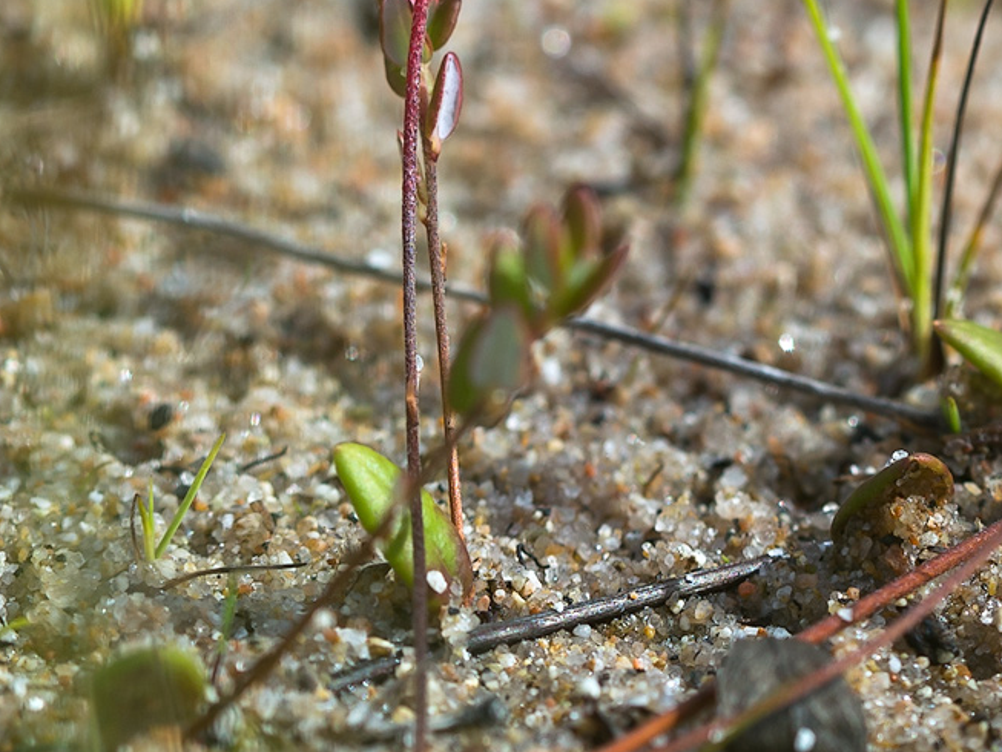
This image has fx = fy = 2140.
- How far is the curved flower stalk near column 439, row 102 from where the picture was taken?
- 10.4 centimetres
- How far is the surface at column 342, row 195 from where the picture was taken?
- 14.5 centimetres
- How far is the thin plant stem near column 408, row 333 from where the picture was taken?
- 10.5 centimetres
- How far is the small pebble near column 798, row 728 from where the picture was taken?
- 10.1 centimetres
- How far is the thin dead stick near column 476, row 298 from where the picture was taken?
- 12.6 centimetres
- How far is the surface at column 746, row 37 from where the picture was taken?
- 16.5 centimetres
